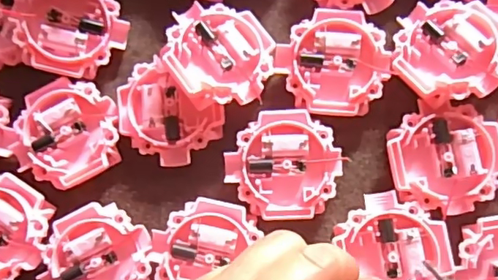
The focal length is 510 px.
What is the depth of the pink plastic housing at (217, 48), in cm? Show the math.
Edges: (160, 55), (273, 55)
Physical size ≈ 5.5 cm
Size in the image = 273 − 160 = 113 px
Distance = focal length × physical size / size in the image = 510 × 5.5 / 113 = 24.8 cm
